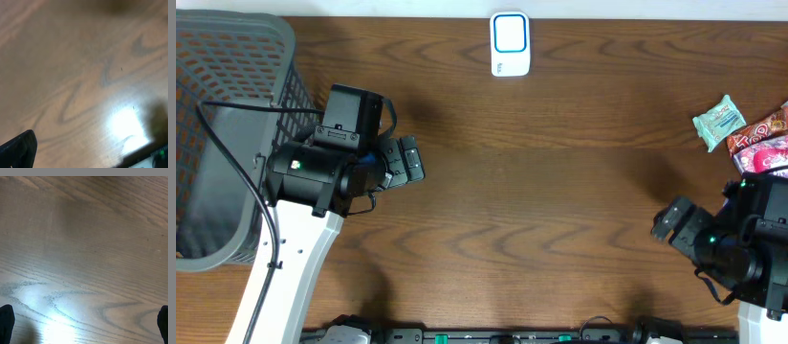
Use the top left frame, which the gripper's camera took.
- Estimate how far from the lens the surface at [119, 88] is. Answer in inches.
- 12.2 inches.
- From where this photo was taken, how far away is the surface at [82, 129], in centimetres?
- 35.1 centimetres.
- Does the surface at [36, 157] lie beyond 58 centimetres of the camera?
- No.
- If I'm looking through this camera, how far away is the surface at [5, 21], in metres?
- 0.384 metres.
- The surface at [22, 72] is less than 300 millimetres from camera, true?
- No.
